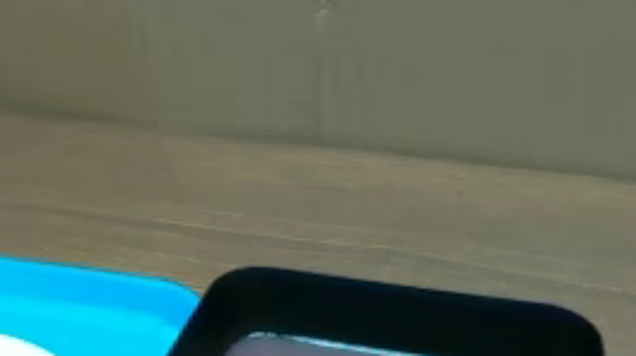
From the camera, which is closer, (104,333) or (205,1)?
(104,333)

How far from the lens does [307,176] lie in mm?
603

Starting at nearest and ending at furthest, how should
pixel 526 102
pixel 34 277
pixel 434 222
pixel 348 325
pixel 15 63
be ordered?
pixel 348 325 < pixel 34 277 < pixel 434 222 < pixel 526 102 < pixel 15 63

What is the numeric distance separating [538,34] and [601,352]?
0.951 ft

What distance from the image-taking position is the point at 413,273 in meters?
0.479

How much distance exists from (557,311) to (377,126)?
29.1 centimetres

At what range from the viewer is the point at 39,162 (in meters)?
0.620

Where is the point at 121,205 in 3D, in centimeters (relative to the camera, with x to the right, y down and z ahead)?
(-13.9, 2.0, 55.3)

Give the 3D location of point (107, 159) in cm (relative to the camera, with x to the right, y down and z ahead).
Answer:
(-16.9, -1.5, 62.6)

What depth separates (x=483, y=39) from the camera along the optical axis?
1.907ft

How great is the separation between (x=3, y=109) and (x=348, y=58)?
338 mm

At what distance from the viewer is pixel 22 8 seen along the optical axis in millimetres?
672

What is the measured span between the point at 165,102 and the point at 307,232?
0.724ft

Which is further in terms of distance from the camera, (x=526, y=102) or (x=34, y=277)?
(x=526, y=102)

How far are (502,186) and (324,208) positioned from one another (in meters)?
0.138

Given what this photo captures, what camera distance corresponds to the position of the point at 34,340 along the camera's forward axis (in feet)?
1.340

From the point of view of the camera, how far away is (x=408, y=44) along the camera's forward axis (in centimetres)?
59.7

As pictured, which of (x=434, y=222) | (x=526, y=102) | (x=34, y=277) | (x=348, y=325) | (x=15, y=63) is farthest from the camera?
(x=15, y=63)

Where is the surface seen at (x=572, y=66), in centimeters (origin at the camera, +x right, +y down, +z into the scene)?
(18.6, -8.2, 57.4)

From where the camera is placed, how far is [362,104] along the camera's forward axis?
628 millimetres

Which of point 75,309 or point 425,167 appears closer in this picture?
point 75,309

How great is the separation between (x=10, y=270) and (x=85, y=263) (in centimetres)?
4.7

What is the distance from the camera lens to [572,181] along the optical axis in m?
0.599
